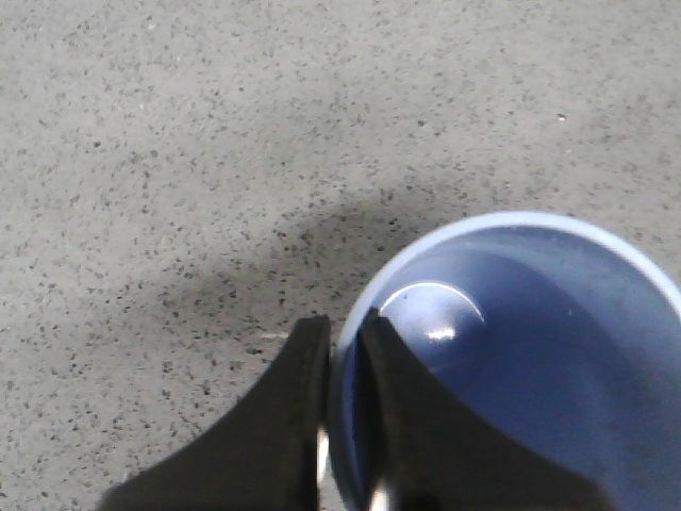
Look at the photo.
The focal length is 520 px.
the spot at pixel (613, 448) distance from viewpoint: 5.2 inches
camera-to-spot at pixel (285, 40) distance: 9.4 inches
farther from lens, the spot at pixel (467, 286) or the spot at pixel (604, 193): the spot at pixel (604, 193)
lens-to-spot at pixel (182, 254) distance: 8.6 inches
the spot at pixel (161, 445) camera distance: 8.1 inches
